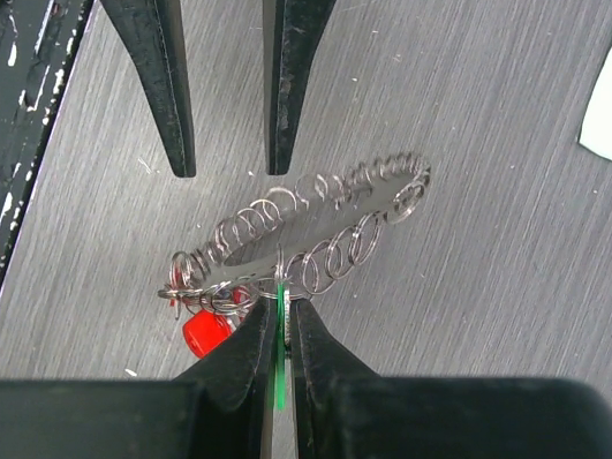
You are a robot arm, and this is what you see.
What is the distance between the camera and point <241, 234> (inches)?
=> The depth is 12.1 inches.
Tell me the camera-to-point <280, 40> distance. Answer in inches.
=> Depth: 4.2 inches.
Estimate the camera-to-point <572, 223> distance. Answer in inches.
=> Approximately 13.6 inches.
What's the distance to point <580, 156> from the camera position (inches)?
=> Close to 13.5 inches.
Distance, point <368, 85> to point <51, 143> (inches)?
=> Roughly 8.3 inches.
